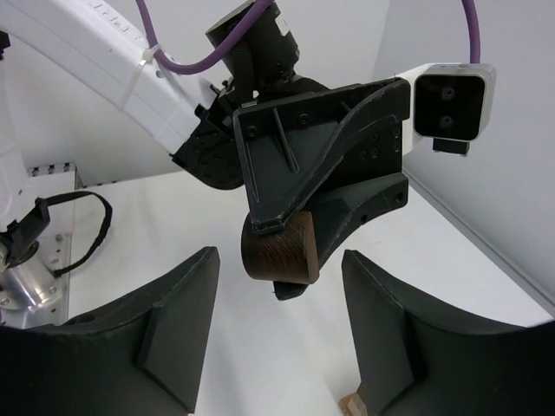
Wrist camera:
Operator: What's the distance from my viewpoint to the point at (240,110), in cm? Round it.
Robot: approximately 19 cm
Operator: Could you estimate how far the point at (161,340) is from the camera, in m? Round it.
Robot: approximately 0.08 m
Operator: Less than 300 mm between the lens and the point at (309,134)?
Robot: yes
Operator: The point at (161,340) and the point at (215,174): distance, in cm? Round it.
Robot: approximately 24 cm
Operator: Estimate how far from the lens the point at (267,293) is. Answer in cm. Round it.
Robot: approximately 54 cm
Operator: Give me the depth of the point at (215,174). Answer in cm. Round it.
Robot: approximately 31 cm
